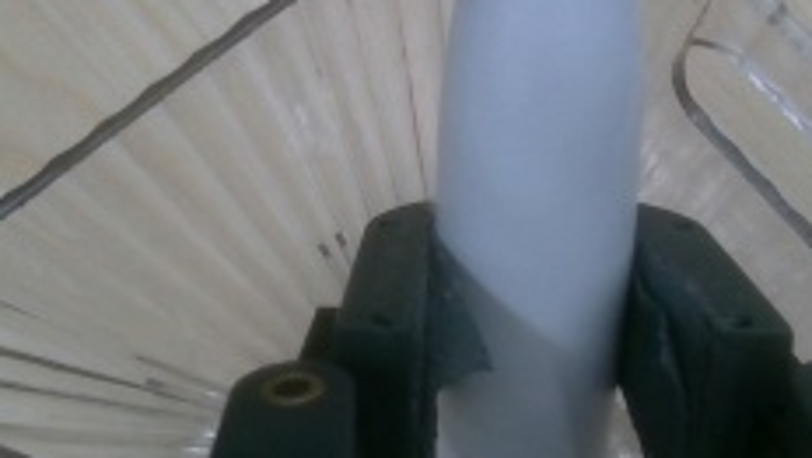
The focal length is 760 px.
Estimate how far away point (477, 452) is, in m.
0.094
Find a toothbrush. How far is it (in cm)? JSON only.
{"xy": [544, 89], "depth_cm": 7.9}
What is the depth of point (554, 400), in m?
0.090
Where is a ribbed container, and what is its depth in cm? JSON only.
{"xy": [134, 281], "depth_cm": 18.7}
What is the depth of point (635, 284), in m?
0.091
